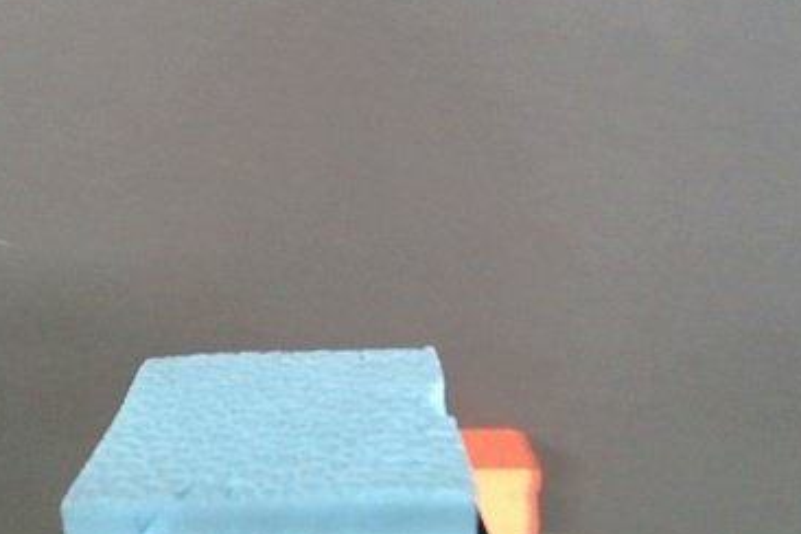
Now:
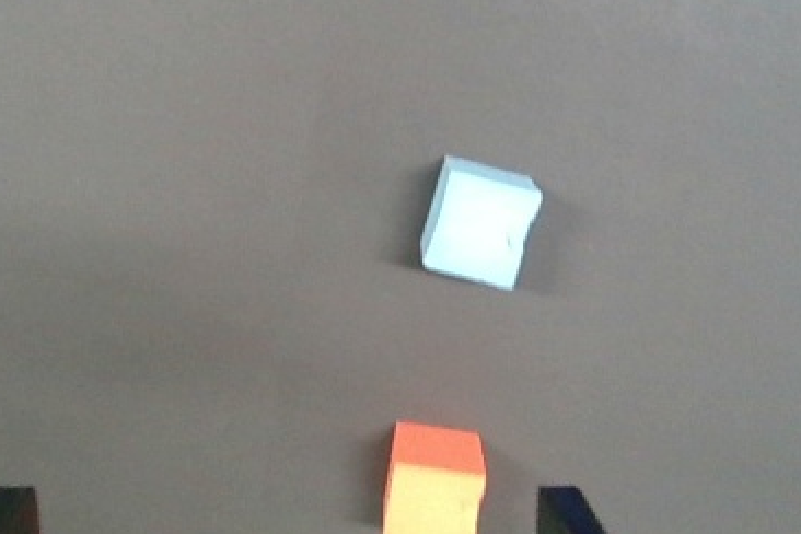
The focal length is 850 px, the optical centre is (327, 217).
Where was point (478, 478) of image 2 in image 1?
[528, 471]
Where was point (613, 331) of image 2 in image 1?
[630, 312]
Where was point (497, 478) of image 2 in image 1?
[549, 469]
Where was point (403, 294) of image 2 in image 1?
[428, 309]
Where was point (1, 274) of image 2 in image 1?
[37, 351]
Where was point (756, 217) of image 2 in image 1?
[745, 185]
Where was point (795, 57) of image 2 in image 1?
[759, 33]
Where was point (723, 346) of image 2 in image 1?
[733, 310]
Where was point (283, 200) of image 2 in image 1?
[301, 237]
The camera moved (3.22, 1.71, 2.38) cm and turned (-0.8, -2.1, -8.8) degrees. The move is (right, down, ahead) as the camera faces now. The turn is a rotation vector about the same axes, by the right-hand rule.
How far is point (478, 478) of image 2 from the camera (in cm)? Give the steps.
Same point in image 1: (528, 471)
Lens distortion: small
With the camera's turn undone = (528, 471) rotated by (0.8, 2.1, 8.8) degrees = (519, 490)
Parallax in x = 519 - 478 = 41 px
Pixels from centre = 519 - 327 = 192 px
Depth = (focal length · move right - pixels from centre · move ahead) / parallax = (850 · 3.22 - 192 · 2.38) / 41 = (2737 - 456.96) / 41 = 2280.04 / 41 = 55.6 cm
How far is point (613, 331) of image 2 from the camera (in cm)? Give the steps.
Same point in image 1: (630, 312)
Lens distortion: small
With the camera's turn undone = (630, 312) rotated by (0.8, 2.1, 8.8) degrees = (647, 349)
Parallax in x = 647 - 613 = 34 px
Pixels from centre = 647 - 327 = 320 px
Depth = (focal length · move right - pixels from centre · move ahead) / parallax = (850 · 3.22 - 320 · 2.38) / 34 = (2737 - 761.6) / 34 = 1975.4 / 34 = 58.1 cm
